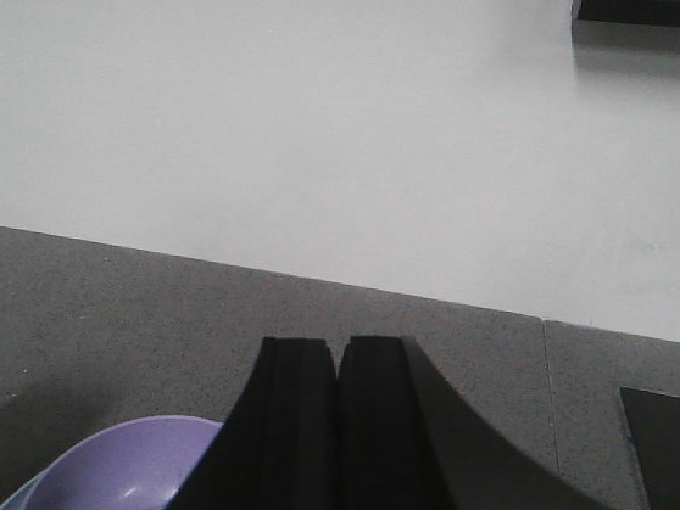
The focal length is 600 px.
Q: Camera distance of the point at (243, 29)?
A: Around 60.2 cm.
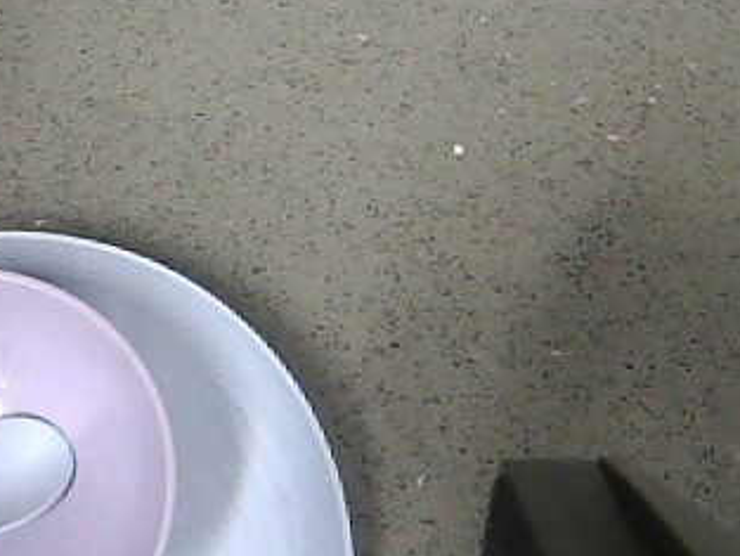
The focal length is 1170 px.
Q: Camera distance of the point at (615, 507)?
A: Around 11.0 cm.
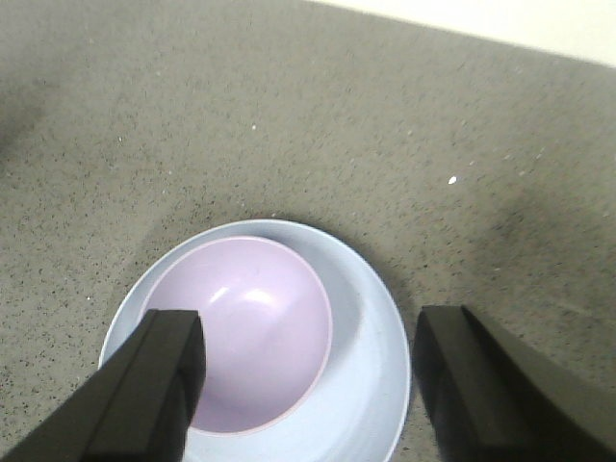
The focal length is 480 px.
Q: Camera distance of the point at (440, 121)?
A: Around 46.8 cm.
